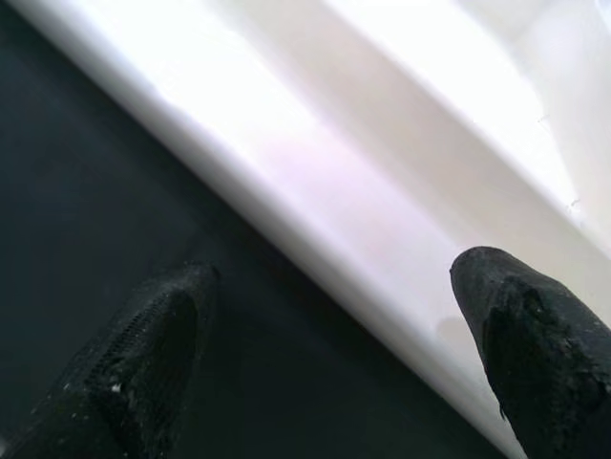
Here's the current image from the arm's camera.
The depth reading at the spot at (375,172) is 13.4 cm.
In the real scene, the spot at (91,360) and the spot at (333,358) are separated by 6.9 cm, point to point.
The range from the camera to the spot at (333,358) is 11.3 cm.
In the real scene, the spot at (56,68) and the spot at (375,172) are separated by 10.7 cm, point to point.
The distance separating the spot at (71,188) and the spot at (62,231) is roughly 1.3 cm.
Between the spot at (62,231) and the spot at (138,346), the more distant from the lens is the spot at (62,231).
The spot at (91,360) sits 6.2 cm from the camera.
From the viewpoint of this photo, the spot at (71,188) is 11.6 cm away.
